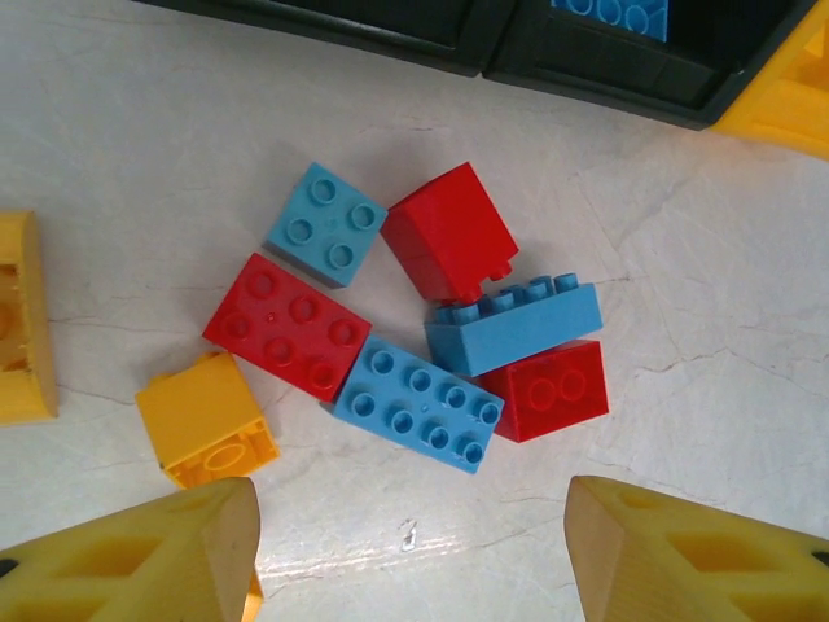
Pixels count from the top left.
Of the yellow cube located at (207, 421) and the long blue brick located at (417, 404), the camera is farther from the long blue brick.
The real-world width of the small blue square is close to 3.2 cm.
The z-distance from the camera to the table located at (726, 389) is 28.1 cm.
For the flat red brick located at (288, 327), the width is 3.2 cm.
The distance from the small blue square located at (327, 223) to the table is 24.3 cm.
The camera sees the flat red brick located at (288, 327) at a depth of 16.9 cm.
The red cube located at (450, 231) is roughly 4.1 cm across.
